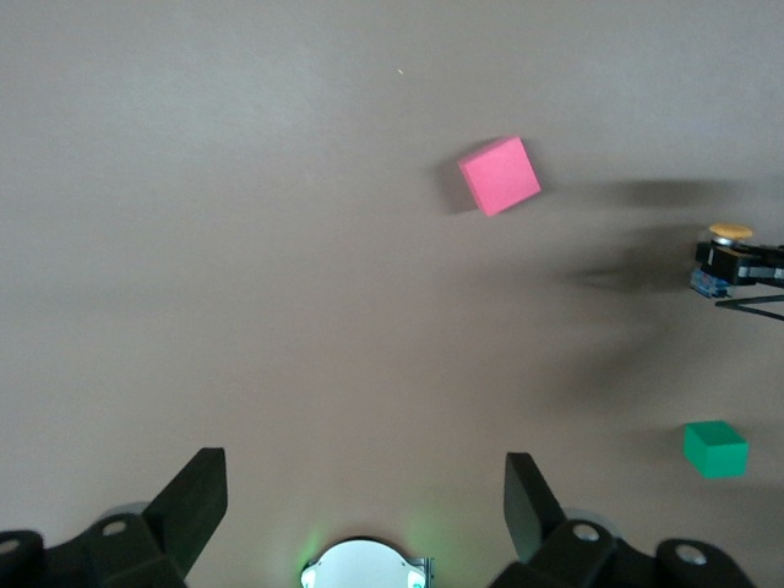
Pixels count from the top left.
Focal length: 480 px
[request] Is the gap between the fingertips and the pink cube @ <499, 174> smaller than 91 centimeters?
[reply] Yes
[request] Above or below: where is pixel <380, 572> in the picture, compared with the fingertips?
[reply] Below
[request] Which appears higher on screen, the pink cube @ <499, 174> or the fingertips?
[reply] The pink cube @ <499, 174>
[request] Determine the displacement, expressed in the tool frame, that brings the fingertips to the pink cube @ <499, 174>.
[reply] Right 11.3 centimeters, up 15.9 centimeters, forward 32.6 centimeters
